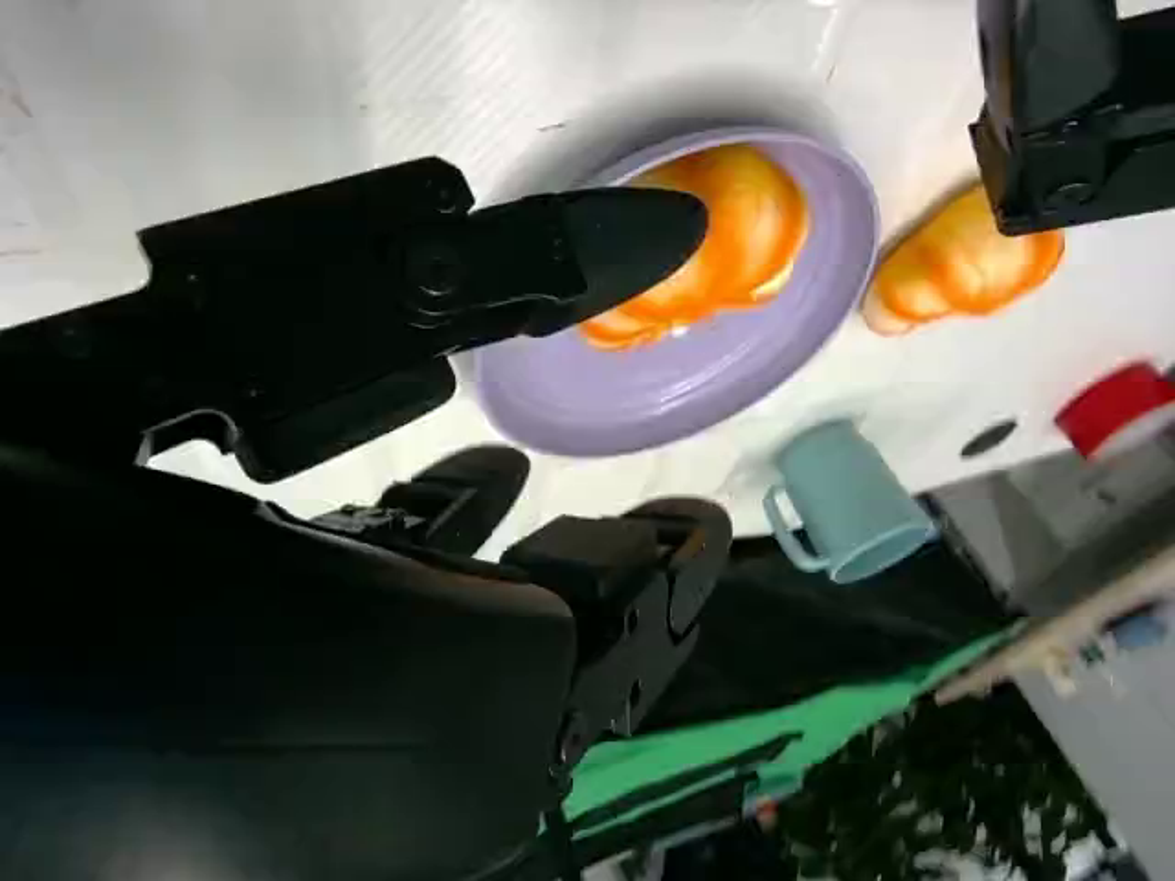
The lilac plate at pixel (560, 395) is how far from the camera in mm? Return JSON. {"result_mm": 363}
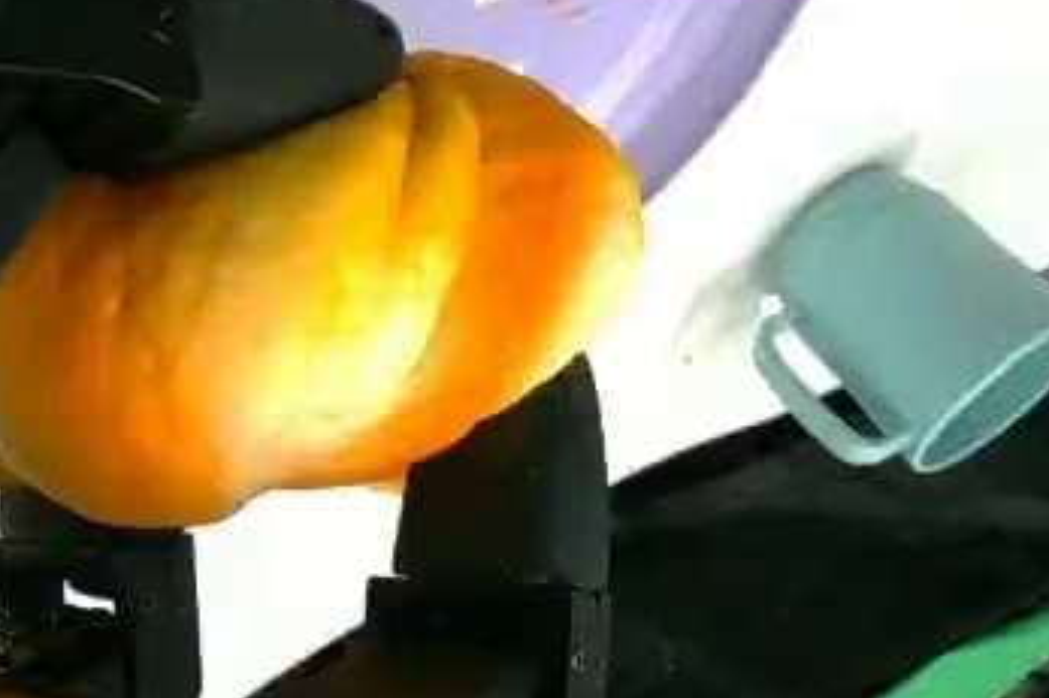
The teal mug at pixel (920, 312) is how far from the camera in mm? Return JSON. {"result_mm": 406}
